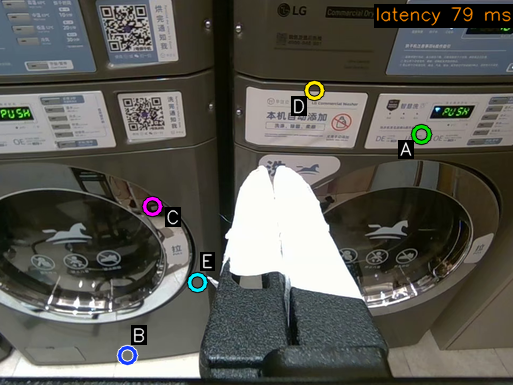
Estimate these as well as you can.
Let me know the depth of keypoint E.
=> Roughly 92.8 centimetres
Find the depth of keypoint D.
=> Roughly 55.1 centimetres
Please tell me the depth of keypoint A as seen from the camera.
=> Roughly 61.6 centimetres
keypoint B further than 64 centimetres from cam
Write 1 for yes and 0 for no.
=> 1
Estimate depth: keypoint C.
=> Roughly 71.8 centimetres
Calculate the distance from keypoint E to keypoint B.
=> Roughly 45.4 centimetres
